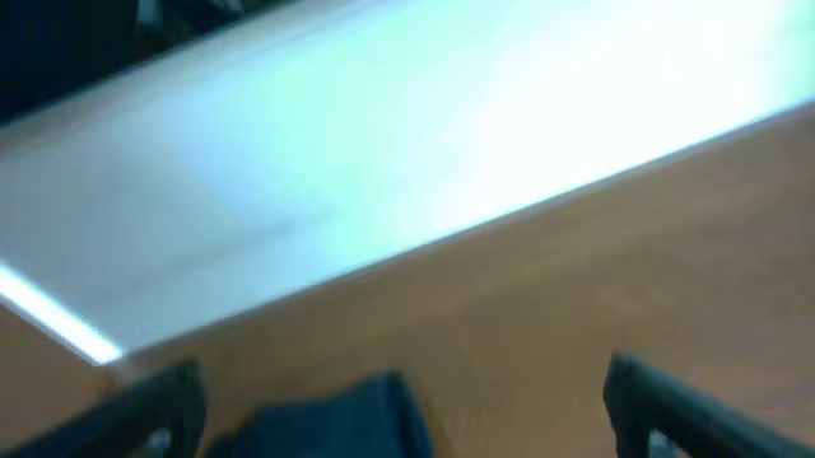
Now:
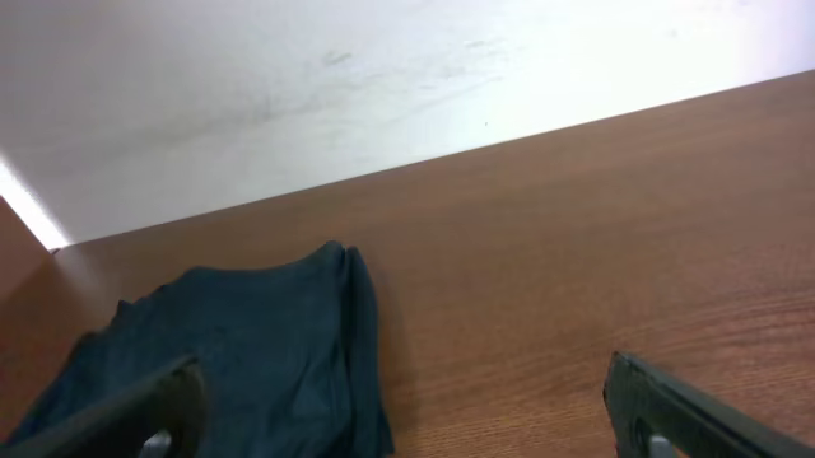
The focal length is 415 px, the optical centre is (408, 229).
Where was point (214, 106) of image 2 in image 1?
[236, 229]
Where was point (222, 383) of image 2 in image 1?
out of view
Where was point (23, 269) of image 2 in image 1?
[90, 391]
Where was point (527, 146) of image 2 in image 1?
[526, 220]
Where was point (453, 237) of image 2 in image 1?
[478, 344]
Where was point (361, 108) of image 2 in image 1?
[370, 209]
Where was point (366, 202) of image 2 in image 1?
[390, 298]
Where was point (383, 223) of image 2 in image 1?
[412, 326]
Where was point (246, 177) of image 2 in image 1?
[273, 278]
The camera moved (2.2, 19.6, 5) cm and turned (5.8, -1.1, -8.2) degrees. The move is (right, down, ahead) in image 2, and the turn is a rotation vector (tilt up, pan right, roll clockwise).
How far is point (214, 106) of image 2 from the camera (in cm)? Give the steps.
In image 1: (236, 229)
Lens distortion: small
With the camera's turn undone = (236, 229) rotated by (-5.8, 1.1, 8.2) degrees = (244, 247)
Shift in y = 247 - 106 = 141 px
Pixels from centre = 247 - 229 = 18 px
Depth = (focal length * move down - pixels from centre * move ahead) / shift = (415 * 19.6 - 18 * 5) / 141 = (8134 - 90) / 141 = 8044 / 141 = 57.0 cm
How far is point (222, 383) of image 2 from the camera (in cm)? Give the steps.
In image 1: out of view, so can't triangulate
Depth by eye ~ 29.4 cm
